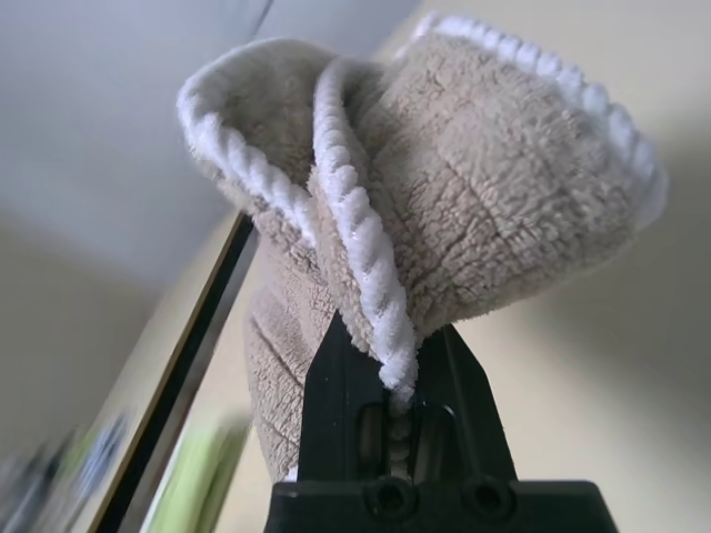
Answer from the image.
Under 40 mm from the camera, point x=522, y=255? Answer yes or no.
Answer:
no
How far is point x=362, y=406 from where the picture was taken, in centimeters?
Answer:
The camera is 8.2 cm from point x=362, y=406.
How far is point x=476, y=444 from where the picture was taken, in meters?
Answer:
That's 0.074 m.
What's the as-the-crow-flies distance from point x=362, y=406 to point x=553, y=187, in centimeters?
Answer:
Best guess: 6.0 cm.
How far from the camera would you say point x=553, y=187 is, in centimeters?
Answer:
Approximately 9.2 cm.
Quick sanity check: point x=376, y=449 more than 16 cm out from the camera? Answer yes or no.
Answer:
no
